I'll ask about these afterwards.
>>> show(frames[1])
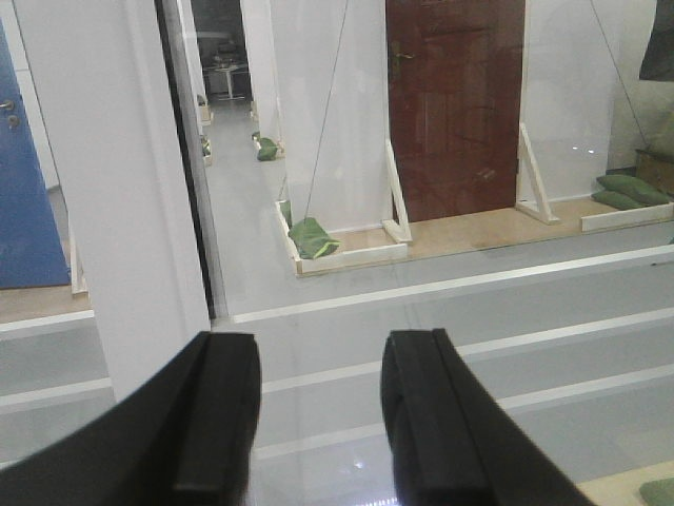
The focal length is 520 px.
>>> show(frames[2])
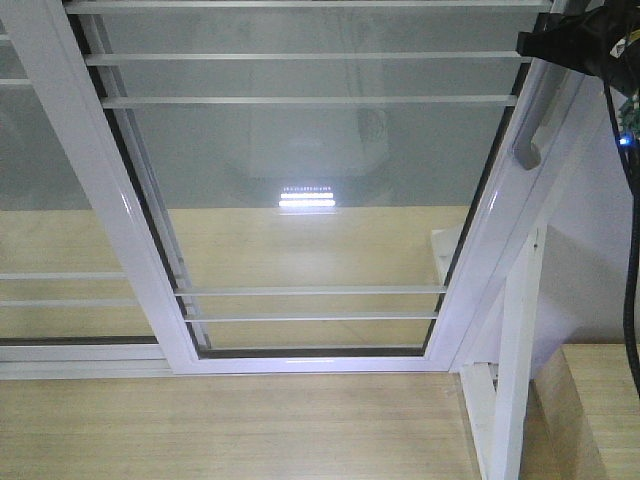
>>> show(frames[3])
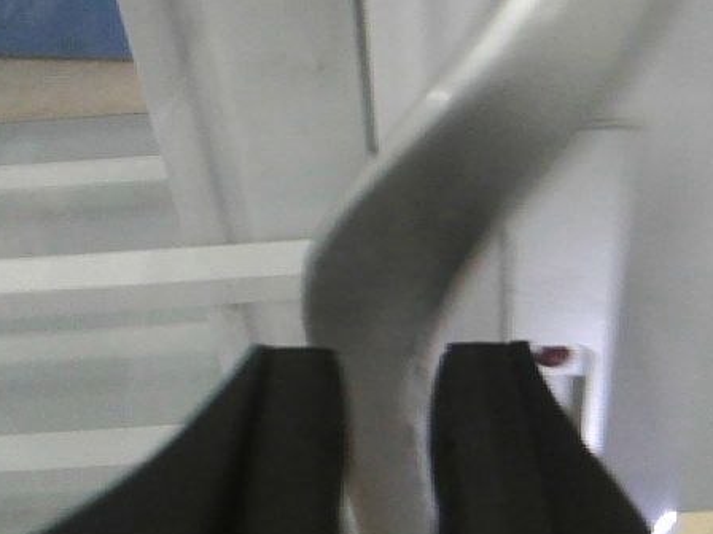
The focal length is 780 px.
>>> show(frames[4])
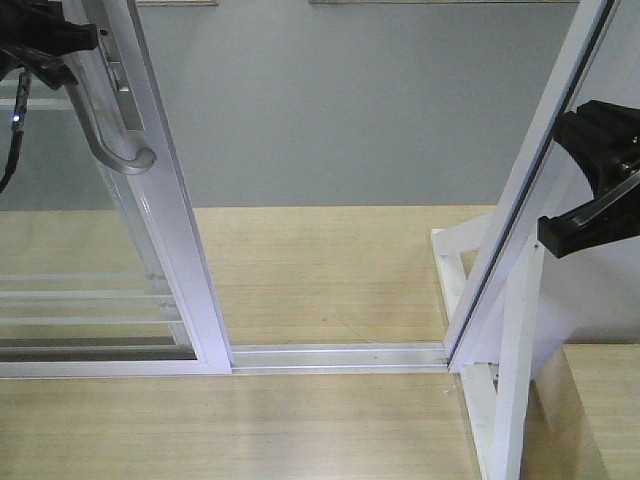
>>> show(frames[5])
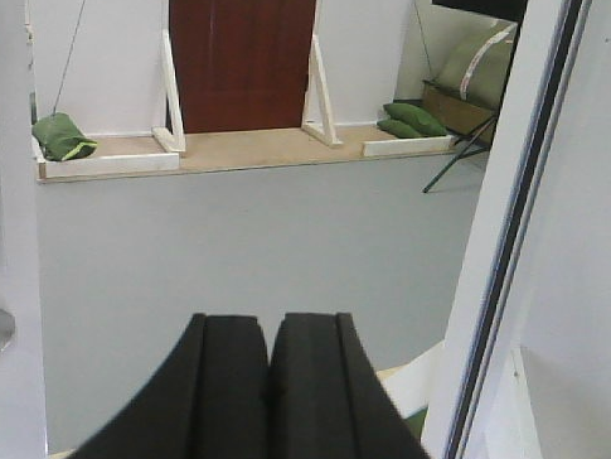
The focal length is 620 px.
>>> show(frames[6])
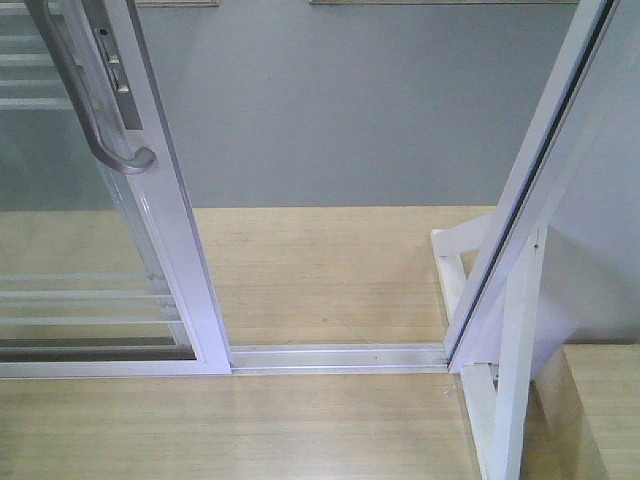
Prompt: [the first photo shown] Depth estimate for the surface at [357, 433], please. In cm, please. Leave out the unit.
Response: 43.7

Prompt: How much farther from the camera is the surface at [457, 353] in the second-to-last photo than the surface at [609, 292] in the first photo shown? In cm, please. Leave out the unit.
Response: 44.0

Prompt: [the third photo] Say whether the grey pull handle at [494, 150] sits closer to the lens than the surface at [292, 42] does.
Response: Yes.

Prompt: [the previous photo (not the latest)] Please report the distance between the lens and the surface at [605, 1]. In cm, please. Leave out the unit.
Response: 69.8

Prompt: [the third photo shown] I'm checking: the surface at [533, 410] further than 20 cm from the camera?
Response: No.

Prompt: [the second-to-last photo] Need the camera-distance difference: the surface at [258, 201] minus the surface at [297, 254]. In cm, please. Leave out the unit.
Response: 41.4

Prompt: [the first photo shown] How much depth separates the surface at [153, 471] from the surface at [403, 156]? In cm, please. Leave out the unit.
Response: 29.7

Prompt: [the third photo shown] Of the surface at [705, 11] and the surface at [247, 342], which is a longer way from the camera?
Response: surface at [247, 342]

